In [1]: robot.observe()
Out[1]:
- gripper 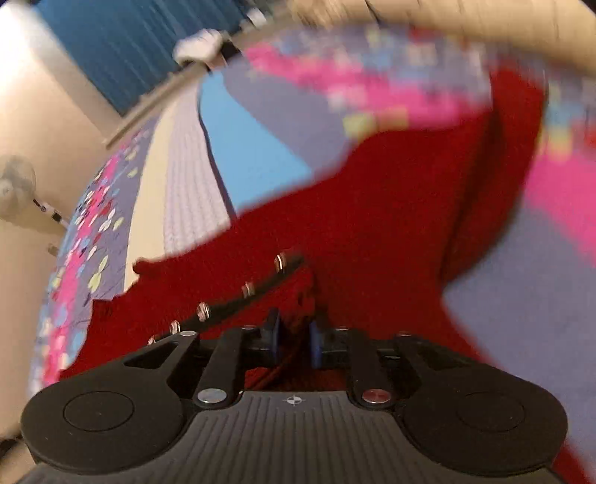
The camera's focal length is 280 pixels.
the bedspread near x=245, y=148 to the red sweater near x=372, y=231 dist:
11.6 inches
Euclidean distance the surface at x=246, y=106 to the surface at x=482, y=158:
19.6 inches
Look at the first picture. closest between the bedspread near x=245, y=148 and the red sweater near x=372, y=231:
the red sweater
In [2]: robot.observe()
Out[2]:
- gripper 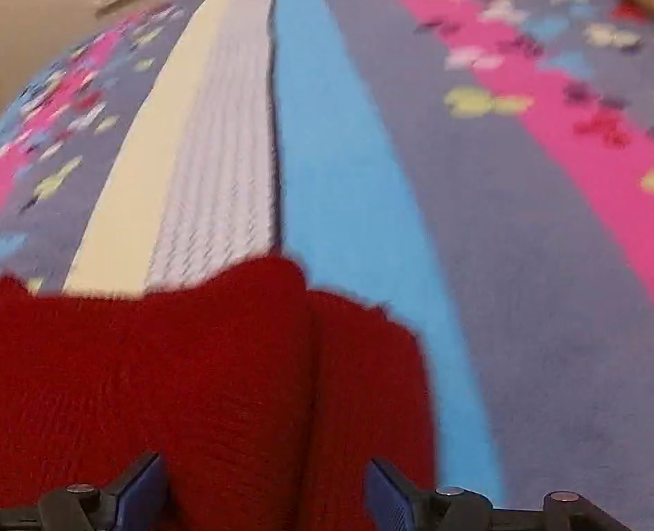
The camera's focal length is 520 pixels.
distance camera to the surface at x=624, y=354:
9.5 inches
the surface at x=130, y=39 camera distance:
43.9 inches
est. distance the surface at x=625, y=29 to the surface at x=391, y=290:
22.5 inches
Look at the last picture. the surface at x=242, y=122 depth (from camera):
21.8 inches
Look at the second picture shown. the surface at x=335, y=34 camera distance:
27.9 inches
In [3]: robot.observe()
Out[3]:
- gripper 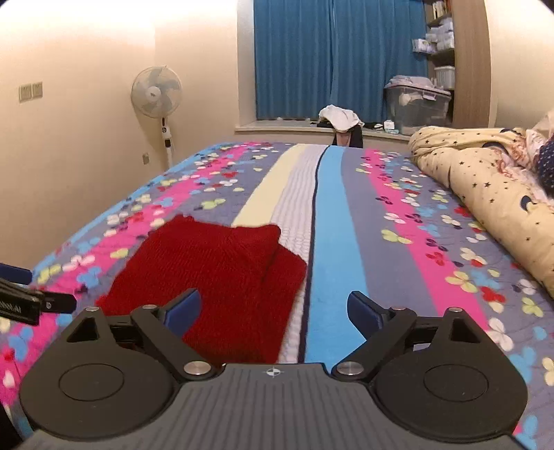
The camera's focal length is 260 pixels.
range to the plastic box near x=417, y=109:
70.4 inches
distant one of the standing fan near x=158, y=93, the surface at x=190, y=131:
the surface at x=190, y=131
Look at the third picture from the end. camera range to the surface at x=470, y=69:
11.9 inches
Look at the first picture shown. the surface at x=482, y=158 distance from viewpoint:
6.6 inches
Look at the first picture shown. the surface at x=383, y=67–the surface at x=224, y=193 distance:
14.0 inches
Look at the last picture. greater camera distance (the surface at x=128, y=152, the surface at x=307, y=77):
the surface at x=307, y=77
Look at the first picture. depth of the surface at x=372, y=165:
8.4 inches
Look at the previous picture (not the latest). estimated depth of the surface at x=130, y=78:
33.3 inches
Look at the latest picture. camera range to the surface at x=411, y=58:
79.3 inches
